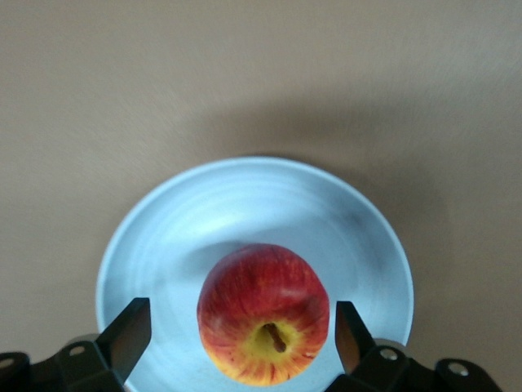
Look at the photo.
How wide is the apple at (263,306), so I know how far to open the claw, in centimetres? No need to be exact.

7 centimetres.

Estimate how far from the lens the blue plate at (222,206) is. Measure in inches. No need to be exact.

8 inches.

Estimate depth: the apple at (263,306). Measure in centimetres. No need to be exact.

15 centimetres.

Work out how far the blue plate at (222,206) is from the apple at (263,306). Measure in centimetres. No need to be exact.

8 centimetres.

